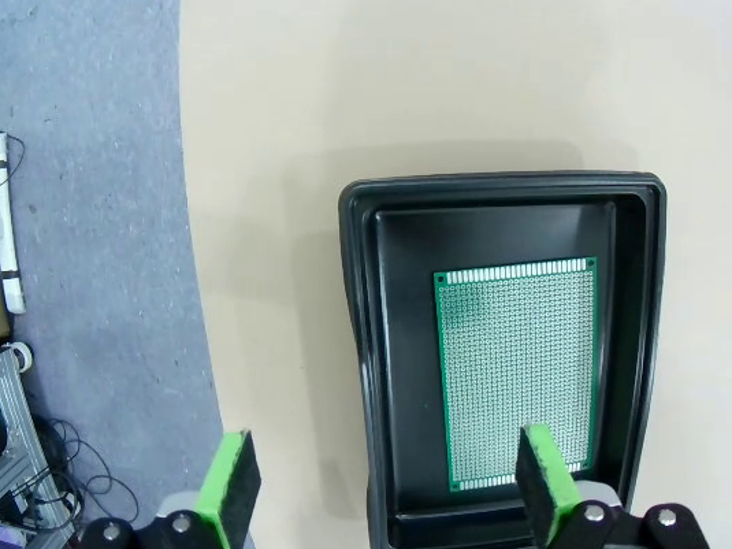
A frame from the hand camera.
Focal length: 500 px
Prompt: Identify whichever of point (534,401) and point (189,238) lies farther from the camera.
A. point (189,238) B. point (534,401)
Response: A

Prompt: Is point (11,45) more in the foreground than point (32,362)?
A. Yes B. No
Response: A

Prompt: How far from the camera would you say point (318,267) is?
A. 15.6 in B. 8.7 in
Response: B

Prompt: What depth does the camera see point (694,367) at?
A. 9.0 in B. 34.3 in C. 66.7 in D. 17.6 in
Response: A

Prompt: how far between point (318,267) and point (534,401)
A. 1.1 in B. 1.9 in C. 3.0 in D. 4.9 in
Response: D

